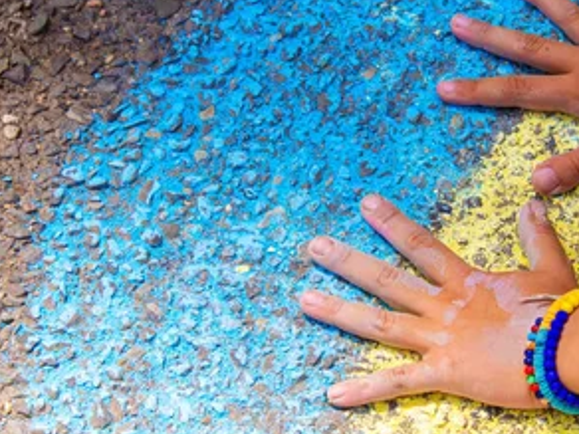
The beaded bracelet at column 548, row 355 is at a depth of 29.9 inches.
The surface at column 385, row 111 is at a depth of 33.2 inches.
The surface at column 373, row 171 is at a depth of 32.7 inches.
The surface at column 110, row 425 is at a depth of 30.6 inches.
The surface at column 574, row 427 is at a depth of 31.3 inches.
